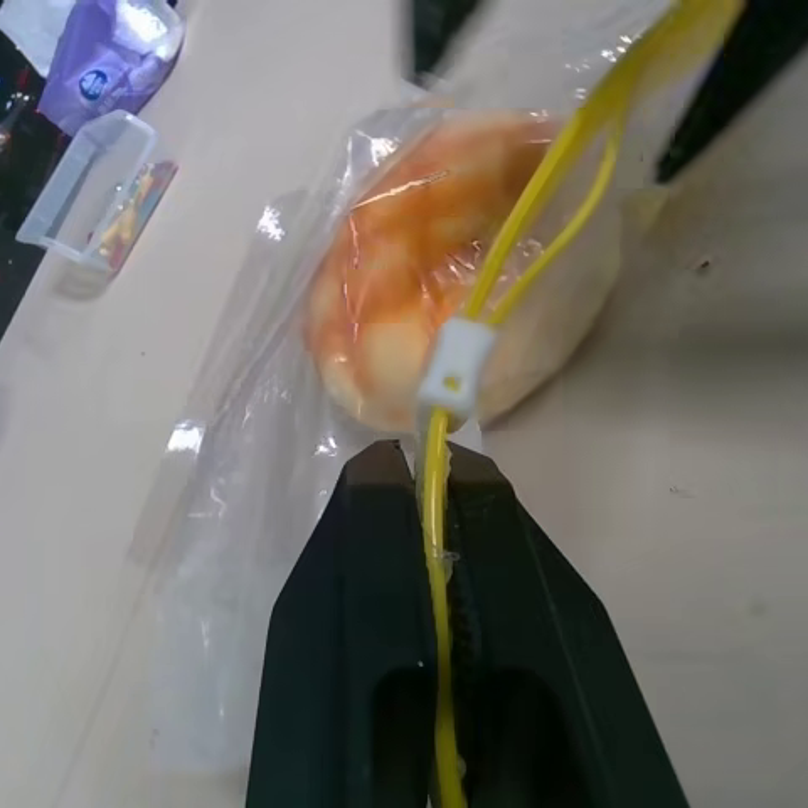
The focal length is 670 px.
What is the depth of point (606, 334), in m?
0.162
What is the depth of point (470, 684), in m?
0.061
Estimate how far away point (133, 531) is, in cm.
27.6
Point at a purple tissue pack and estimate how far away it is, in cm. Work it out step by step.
Position in the image: (120, 46)
Opposite edges: (58, 44), (161, 85)
Size in pixels = sqrt((161 - 58)^2 + (85 - 44)^2) = 111 px
Physical size ≈ 9.2 cm
Depth = focal length * physical size / size in pixels = 670 * 9.2 / 111 = 55.5 cm
